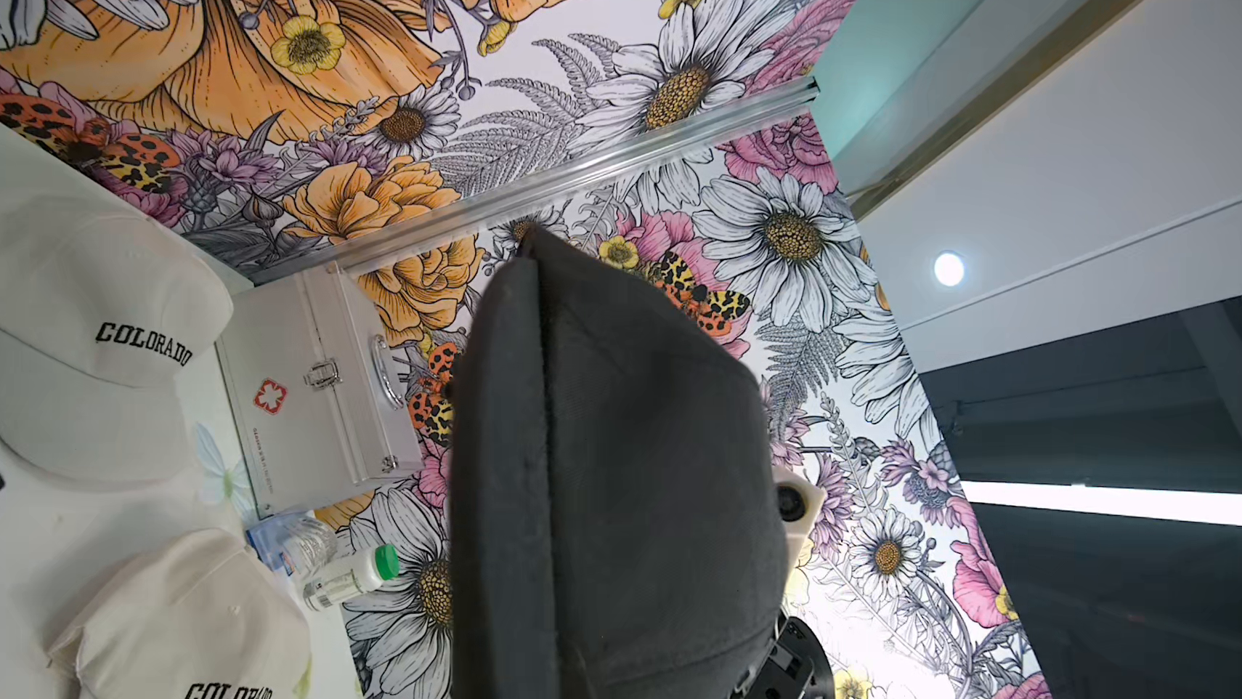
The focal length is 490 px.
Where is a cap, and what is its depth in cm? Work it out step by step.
Position in the image: (183, 652)
Edge pixels: (80, 690), (292, 687)
Size in the image = sqrt((292 - 80)^2 + (690 - 687)^2) = 212 px
True size: about 15.5 cm
Depth = focal length * true size / size in the image = 490 * 15.5 / 212 = 35.8 cm
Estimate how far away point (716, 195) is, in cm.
81.8
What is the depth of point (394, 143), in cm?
60.6
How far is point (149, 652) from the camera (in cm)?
33.4
